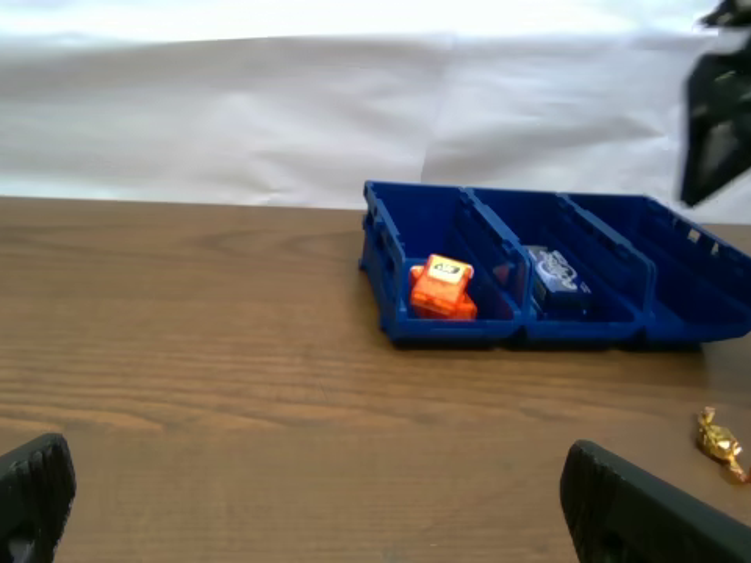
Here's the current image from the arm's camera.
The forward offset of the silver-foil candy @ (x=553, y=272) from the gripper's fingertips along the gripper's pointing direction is 332 mm.
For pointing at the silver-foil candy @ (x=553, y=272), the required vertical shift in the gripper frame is down.
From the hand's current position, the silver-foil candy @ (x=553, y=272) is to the right.
